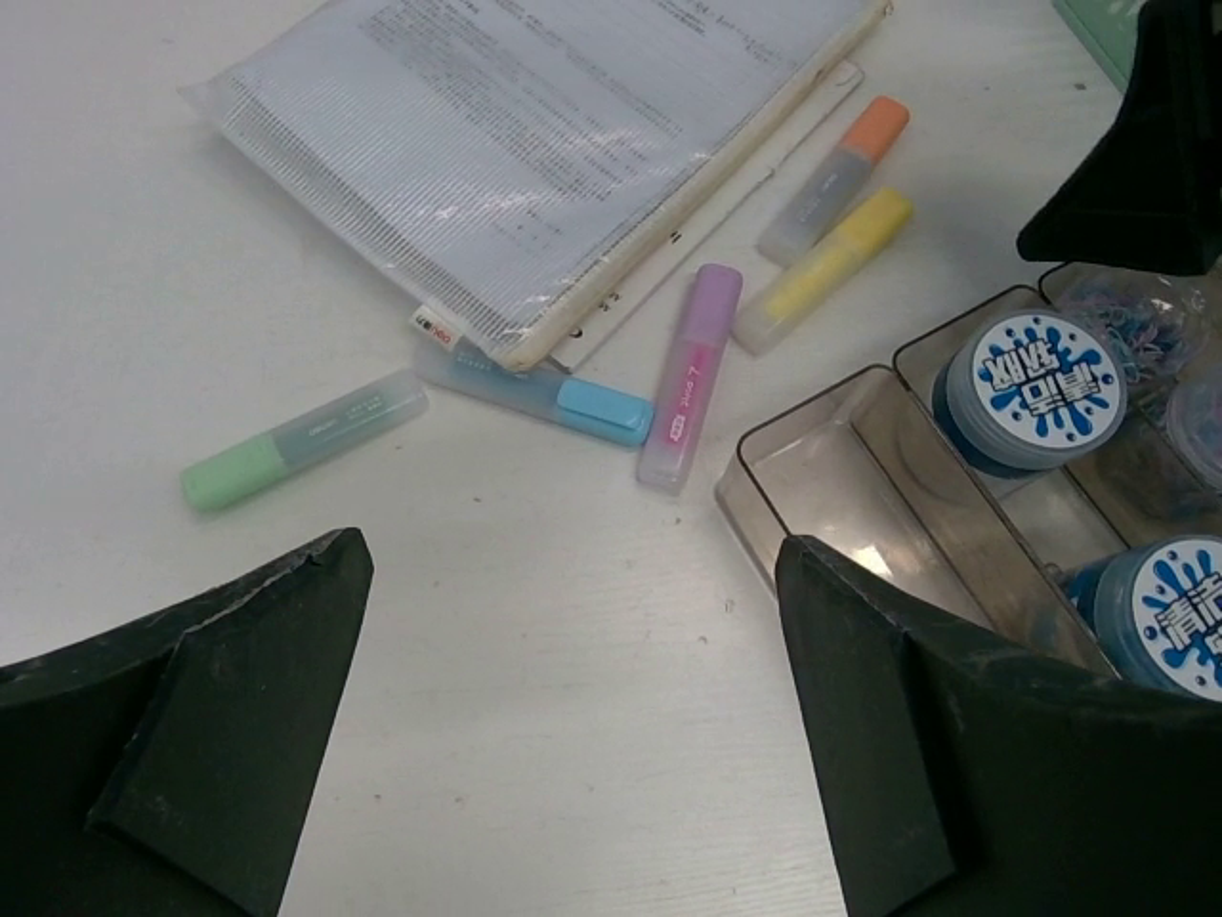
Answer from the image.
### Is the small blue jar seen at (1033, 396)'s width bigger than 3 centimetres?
Yes.

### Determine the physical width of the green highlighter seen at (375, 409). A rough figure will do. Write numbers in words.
Two centimetres.

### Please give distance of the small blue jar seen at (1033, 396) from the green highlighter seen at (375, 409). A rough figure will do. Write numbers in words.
Twenty-nine centimetres.

